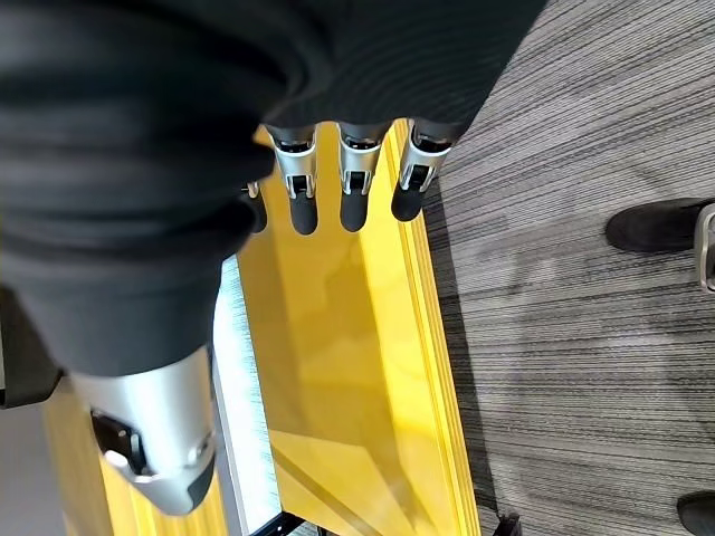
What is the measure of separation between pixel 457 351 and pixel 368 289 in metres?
0.252

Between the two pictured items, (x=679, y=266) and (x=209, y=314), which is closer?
(x=209, y=314)

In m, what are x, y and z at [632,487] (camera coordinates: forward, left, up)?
(0.500, -0.418, -0.290)

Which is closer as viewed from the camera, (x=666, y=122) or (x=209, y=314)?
(x=209, y=314)

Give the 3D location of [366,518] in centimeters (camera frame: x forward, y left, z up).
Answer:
(54.6, -4.1, -36.2)

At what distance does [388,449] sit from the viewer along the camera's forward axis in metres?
0.493

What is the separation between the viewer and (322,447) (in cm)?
58.5

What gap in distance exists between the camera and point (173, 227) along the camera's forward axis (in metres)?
0.054

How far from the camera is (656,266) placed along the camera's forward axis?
459 millimetres

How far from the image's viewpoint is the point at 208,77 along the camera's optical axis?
4.7 centimetres

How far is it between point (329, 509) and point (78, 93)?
2.275 feet

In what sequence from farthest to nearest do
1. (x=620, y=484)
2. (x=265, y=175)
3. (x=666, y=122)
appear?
1. (x=620, y=484)
2. (x=666, y=122)
3. (x=265, y=175)

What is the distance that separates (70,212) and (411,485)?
53.3 cm

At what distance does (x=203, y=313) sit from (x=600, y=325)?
23.19 inches

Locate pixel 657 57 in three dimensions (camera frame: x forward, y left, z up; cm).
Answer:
(43.5, -39.9, 28.6)

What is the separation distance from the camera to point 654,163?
1.472 feet

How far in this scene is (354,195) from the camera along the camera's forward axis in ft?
0.554

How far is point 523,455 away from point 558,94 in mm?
558

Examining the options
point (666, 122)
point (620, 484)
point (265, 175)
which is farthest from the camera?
point (620, 484)

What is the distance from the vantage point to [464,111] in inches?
3.48

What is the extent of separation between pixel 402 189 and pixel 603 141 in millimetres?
484

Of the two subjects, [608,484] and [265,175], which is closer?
[265,175]

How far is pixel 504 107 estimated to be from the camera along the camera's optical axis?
1.786 feet
